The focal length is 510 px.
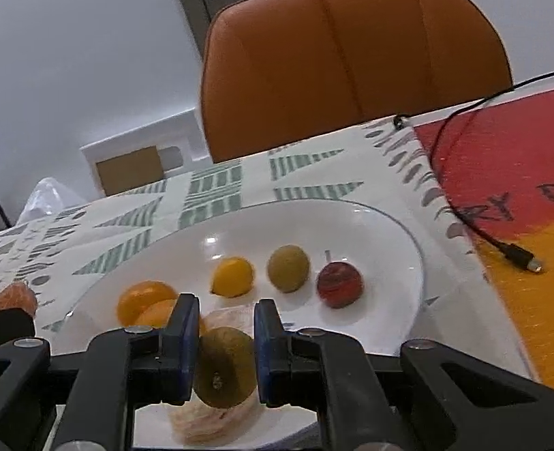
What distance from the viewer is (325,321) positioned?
271 mm

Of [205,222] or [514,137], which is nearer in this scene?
[205,222]

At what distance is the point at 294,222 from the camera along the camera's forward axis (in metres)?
0.321

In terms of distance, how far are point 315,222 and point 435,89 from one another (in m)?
0.526

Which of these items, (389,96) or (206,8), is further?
(206,8)

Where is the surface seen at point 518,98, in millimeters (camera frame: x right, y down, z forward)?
(254, -126, 476)

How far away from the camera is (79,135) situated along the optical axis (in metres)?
1.754

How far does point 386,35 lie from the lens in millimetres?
739

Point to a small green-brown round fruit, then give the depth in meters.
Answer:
[225,374], 0.121 meters

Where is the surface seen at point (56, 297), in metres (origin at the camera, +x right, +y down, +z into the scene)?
(-0.179, 0.061, 0.386)

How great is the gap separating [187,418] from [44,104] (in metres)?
1.772

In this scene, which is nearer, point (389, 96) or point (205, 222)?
point (205, 222)

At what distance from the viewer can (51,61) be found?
1.627 metres

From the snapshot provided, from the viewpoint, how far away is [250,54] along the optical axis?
724 mm

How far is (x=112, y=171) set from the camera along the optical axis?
1.763 meters

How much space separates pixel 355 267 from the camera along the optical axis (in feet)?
0.931

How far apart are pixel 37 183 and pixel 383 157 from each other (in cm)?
157.9

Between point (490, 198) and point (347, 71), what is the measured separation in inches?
18.92
